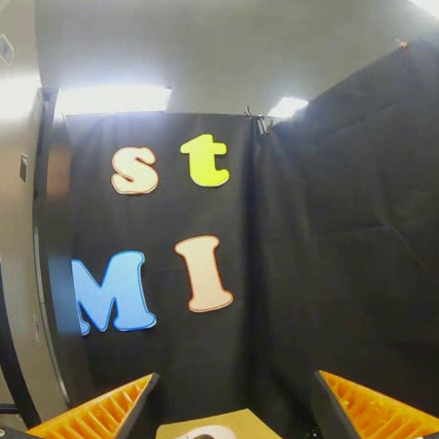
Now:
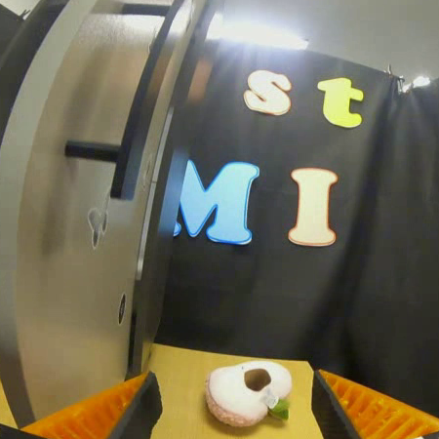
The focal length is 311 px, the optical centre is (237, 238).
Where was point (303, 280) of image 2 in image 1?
[216, 343]
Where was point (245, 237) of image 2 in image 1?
[150, 320]
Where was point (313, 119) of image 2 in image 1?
[183, 186]
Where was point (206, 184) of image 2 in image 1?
[99, 281]
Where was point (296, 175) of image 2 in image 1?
[179, 248]
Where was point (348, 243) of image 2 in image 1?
[246, 298]
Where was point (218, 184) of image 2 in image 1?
[110, 278]
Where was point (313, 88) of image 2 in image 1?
[177, 153]
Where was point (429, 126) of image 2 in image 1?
[294, 164]
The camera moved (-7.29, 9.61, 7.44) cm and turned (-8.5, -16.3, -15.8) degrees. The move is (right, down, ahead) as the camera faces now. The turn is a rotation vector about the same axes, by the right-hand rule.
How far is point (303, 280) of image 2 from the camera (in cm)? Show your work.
In image 1: (216, 343)
Lens distortion: too large to triangulate
Depth ≈ 94.5 cm
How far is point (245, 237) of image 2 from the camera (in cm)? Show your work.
In image 1: (150, 320)
Lens distortion: too large to triangulate
Depth ≈ 94.6 cm
